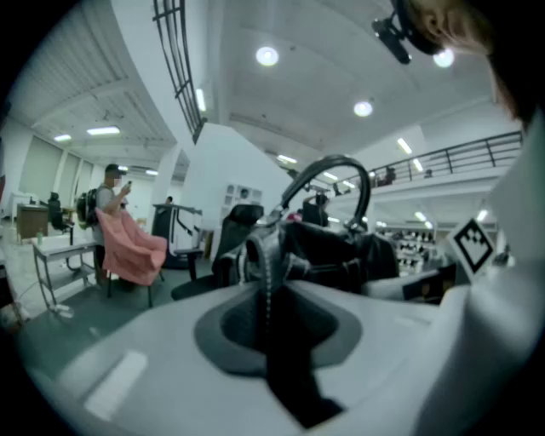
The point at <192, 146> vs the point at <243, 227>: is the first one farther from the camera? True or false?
true
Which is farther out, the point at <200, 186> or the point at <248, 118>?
The more distant is the point at <248, 118>.
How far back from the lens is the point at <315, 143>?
Roughly 5.6 m from the viewpoint.
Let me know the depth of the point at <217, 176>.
Roughly 2.9 m.
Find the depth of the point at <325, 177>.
The camera is 5.7 m from the point at <325, 177>.
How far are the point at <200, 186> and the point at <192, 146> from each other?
Roughly 1.1 m in a straight line.
